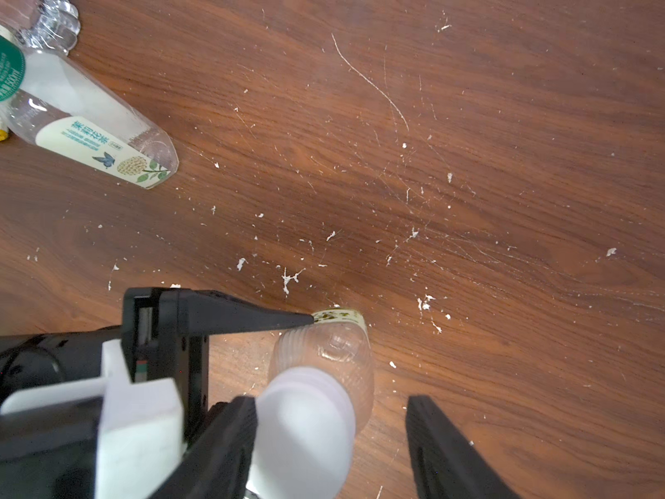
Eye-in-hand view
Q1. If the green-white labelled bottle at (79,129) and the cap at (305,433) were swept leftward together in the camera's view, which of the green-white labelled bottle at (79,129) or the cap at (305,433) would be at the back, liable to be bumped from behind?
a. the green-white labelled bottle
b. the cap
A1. b. the cap

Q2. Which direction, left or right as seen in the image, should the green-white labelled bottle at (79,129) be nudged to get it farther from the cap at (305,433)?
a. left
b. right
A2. a. left

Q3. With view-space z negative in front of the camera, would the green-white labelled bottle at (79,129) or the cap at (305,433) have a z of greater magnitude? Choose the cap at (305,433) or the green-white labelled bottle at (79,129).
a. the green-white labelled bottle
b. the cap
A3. a. the green-white labelled bottle

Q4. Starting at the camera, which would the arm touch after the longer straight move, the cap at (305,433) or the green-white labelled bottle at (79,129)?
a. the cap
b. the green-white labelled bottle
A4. b. the green-white labelled bottle

